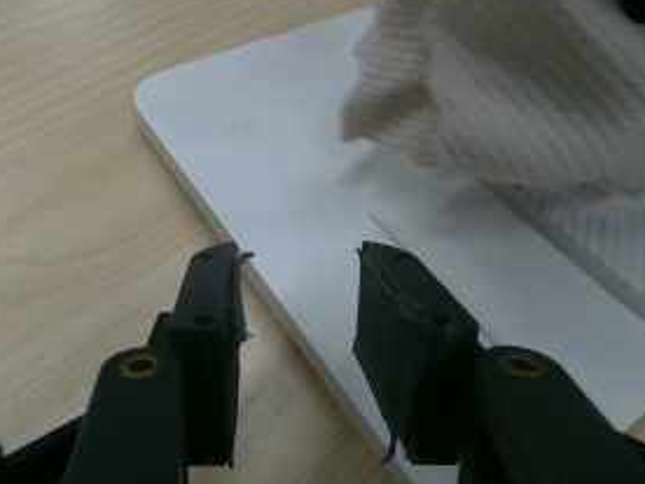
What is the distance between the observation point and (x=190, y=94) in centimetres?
17.3

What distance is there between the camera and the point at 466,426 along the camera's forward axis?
0.075m

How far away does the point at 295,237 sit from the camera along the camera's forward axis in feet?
0.463

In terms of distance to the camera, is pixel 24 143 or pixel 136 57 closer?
pixel 24 143

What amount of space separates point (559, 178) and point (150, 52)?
0.550 ft

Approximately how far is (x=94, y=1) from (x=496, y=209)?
0.661ft

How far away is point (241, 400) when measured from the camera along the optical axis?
0.123 meters

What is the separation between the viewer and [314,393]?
0.128 metres

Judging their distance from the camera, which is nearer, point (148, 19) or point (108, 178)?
point (108, 178)

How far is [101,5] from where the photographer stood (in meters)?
0.226

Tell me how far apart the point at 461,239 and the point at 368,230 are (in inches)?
1.02

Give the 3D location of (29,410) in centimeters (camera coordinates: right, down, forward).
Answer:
(-6.9, 4.0, 11.1)

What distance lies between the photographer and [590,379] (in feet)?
0.415

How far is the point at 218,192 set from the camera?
148 mm

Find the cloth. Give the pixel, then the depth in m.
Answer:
(536, 73), 0.108 m

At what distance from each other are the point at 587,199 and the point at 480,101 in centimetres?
6.7

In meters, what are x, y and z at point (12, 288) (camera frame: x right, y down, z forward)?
(-0.085, 0.013, 0.130)

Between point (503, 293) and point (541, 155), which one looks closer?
point (541, 155)
